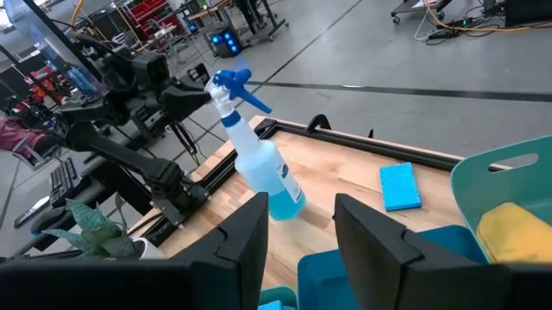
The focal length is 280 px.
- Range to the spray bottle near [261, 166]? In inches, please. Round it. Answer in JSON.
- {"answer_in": 19}
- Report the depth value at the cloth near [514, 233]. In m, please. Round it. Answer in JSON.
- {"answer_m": 0.40}
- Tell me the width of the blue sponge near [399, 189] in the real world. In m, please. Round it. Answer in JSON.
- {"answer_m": 0.06}
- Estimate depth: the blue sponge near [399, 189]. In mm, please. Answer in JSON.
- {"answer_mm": 540}
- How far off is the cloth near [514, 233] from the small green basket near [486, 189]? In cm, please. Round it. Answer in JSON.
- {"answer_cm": 7}
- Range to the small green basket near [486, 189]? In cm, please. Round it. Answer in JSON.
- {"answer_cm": 42}
